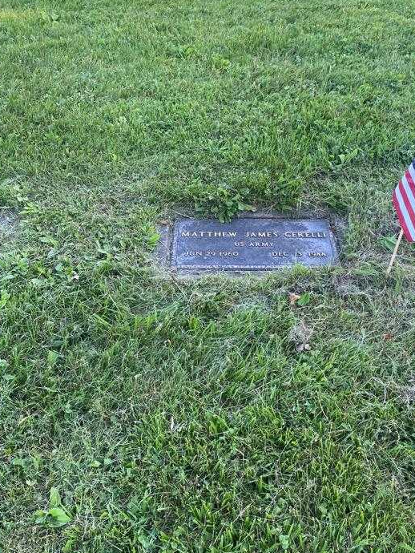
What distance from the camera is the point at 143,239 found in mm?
3248

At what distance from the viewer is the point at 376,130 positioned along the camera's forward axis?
393cm

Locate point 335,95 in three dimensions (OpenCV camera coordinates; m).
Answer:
(1.02, -1.44, 4.31)

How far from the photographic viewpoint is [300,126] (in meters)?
3.98

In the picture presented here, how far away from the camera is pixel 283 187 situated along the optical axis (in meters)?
3.52

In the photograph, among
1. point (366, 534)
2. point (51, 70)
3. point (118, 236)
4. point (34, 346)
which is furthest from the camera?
point (51, 70)

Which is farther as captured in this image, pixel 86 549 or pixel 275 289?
pixel 275 289

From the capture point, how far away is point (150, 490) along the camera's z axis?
7.46ft

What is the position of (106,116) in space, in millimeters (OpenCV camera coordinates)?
(-754, -1201, 4186)

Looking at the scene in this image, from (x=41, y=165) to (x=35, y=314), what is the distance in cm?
130

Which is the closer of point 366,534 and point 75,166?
point 366,534

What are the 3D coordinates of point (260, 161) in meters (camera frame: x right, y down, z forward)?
(0.36, -0.77, 3.71)

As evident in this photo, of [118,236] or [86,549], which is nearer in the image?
[86,549]

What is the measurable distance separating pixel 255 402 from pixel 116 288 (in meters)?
0.98

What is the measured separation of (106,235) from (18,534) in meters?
1.61

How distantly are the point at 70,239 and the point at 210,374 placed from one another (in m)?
1.22

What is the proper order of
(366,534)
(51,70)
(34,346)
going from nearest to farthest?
(366,534) < (34,346) < (51,70)

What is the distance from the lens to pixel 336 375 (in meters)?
2.60

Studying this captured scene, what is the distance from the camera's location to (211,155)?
3.78 meters

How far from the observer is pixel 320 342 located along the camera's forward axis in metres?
2.73

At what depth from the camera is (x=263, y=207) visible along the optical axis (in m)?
3.48

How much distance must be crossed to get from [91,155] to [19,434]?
6.66 feet

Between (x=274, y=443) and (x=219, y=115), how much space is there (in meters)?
2.58
